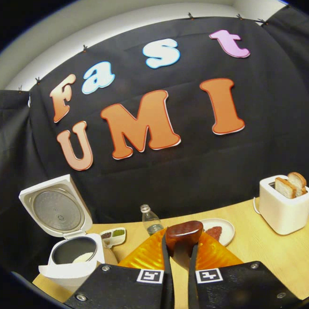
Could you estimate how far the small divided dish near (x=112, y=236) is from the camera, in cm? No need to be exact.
61 cm.
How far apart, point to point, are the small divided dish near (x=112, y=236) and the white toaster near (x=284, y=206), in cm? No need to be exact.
72 cm.
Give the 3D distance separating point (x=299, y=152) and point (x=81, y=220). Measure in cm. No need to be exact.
104 cm.
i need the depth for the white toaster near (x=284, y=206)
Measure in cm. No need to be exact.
27 cm.
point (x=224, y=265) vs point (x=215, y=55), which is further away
Point (x=215, y=55).
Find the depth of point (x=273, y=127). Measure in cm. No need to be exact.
55 cm.
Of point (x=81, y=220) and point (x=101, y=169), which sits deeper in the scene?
Point (x=101, y=169).
